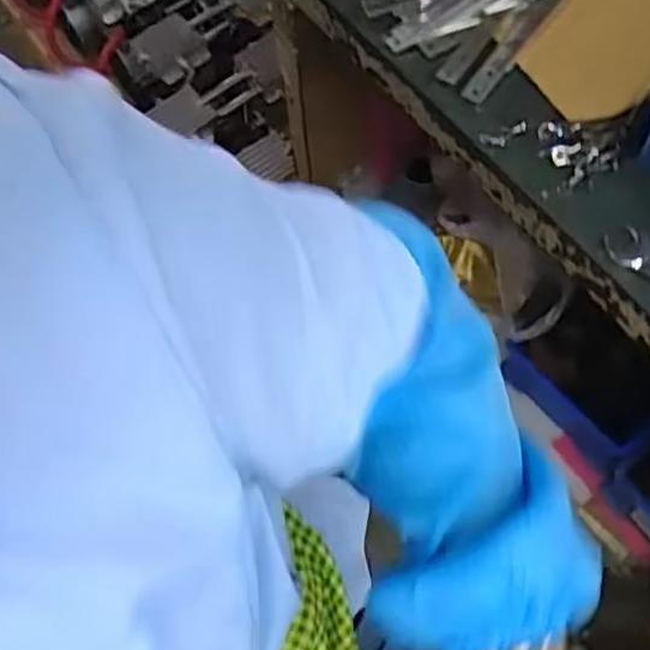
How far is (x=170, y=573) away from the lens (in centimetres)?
19.4

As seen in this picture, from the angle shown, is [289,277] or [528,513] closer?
[289,277]

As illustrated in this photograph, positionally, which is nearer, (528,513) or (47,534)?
(47,534)

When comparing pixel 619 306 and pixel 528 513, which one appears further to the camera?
pixel 619 306

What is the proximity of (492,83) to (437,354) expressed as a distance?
15.26 inches

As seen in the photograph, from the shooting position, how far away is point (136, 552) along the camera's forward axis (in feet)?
0.597

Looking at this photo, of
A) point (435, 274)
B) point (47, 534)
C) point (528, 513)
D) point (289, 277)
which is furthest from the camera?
point (435, 274)

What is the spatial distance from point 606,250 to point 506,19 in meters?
0.244

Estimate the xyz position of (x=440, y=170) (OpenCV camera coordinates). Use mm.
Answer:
(157, -202, 996)

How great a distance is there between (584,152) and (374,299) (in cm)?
35.9

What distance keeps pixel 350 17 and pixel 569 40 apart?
19.9 centimetres

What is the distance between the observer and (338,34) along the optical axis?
2.333ft

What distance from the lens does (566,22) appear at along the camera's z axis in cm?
66.0

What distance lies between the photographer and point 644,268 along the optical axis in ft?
1.776

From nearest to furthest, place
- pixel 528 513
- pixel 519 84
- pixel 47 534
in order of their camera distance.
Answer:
pixel 47 534 < pixel 528 513 < pixel 519 84

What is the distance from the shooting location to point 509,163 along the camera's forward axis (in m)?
0.608

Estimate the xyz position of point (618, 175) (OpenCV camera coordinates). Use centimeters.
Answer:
(23.9, -11.8, 59.7)

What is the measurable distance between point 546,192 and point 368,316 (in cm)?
33.3

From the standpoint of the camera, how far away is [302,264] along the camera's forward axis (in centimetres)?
26.9

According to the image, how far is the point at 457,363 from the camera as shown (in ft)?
1.119

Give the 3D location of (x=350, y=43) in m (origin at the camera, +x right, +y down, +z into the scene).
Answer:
(0.024, -0.252, 0.690)

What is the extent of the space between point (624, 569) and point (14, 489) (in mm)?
857

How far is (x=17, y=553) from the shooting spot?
6.31 inches
